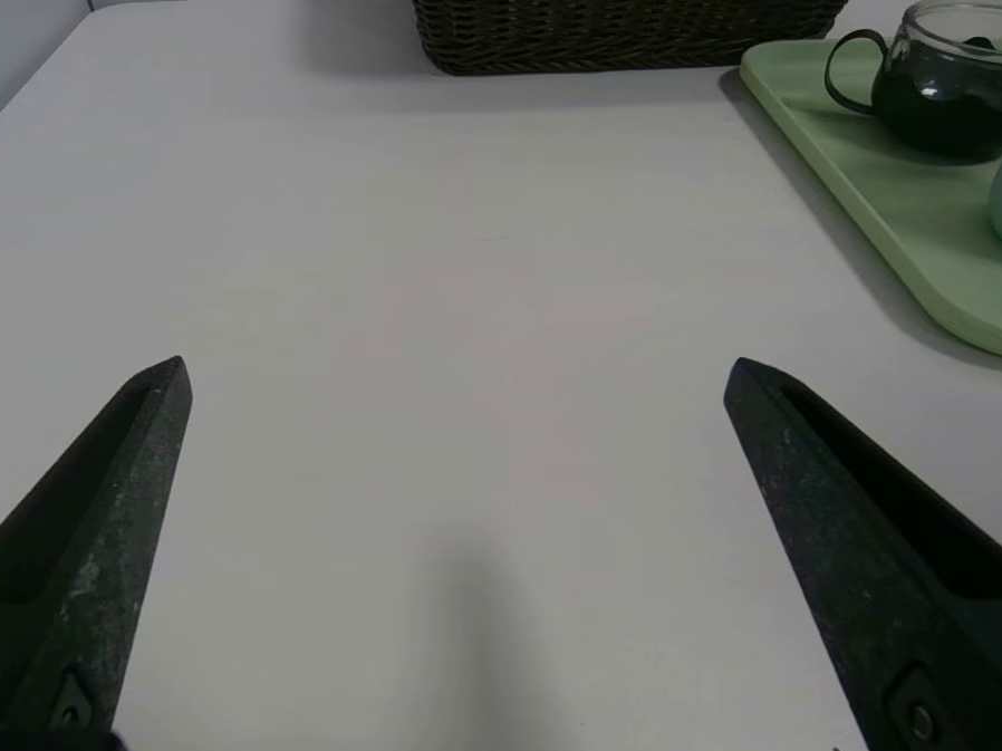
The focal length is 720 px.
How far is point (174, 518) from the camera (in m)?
0.220
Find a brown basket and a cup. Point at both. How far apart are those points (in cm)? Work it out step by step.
Brown basket: at (483, 35), depth ≈ 40.2 cm
Cup: at (974, 54), depth ≈ 30.6 cm
Offset across the image ≈ 20.6 cm
Depth offset = 40.2 − 30.6 = 9.6 cm
Distance = √(offset across the image² + depth offset²) = √(20.6² + 9.6²) = 22.7 cm
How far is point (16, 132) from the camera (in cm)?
40.5
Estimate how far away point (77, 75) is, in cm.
45.6
